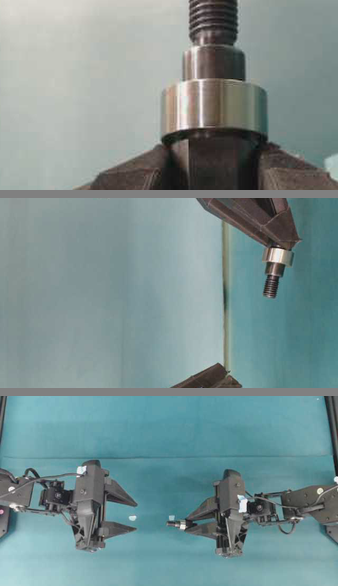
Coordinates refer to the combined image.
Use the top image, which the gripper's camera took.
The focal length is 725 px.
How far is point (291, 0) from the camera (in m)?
0.26
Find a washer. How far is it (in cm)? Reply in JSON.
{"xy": [211, 110], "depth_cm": 15.5}
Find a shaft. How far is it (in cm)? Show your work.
Pixel: (211, 16)
Edges: (162, 121), (266, 121)
Size in pixels = 266 - 162 = 104 px
Real size: about 2.3 cm
Depth = focal length * real size / size in pixels = 725 * 2.3 / 104 = 16.0 cm
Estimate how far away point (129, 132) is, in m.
0.25
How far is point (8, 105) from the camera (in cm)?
26.2
